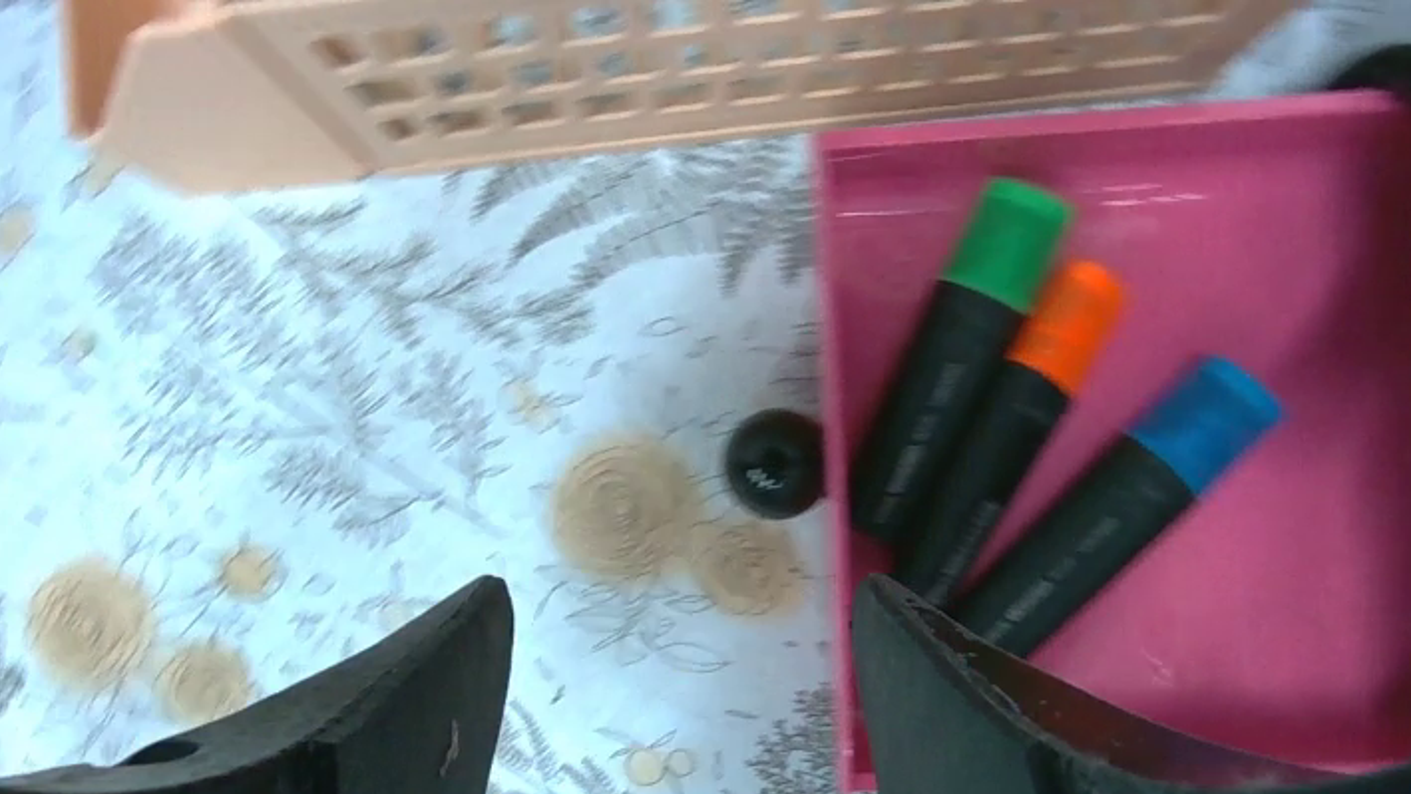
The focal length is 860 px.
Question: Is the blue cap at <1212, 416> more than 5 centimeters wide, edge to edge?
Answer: no

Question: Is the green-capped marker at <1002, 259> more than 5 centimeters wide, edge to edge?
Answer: no

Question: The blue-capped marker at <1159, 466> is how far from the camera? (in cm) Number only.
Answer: 23

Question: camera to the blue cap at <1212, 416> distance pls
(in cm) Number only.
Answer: 23

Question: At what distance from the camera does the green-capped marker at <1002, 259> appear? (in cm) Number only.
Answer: 24

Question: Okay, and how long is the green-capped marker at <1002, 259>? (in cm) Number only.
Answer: 11

